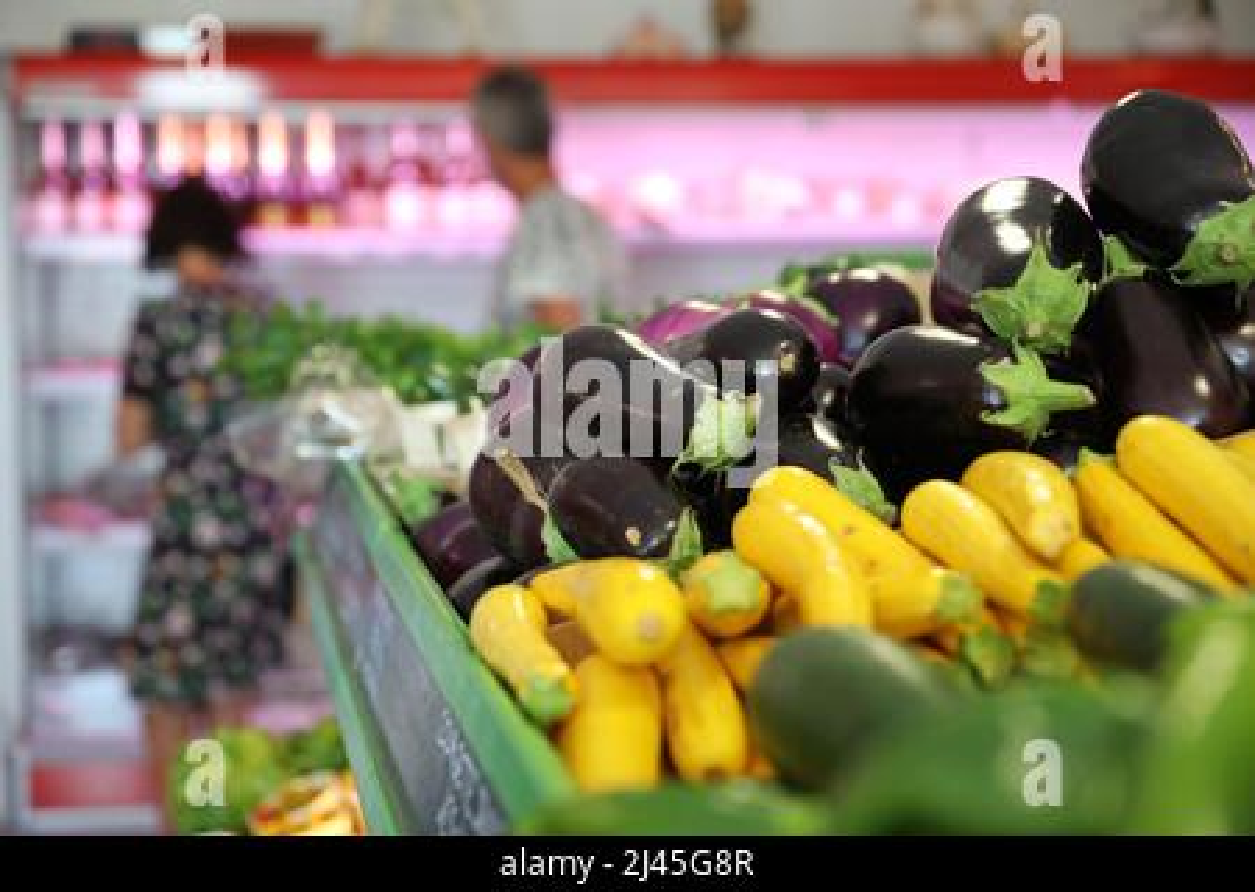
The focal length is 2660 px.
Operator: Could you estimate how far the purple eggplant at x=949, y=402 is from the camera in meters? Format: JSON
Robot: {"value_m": 1.94}
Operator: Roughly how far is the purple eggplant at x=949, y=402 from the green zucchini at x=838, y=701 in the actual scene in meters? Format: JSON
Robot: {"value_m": 0.56}
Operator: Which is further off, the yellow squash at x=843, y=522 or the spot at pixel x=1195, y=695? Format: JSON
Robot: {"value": "yellow squash at x=843, y=522"}
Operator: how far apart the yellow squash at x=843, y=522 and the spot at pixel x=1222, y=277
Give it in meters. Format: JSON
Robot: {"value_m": 0.45}
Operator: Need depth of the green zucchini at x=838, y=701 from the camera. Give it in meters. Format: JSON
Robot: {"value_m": 1.43}
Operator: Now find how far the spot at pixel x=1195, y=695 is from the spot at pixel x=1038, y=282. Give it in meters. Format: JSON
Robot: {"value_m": 0.79}
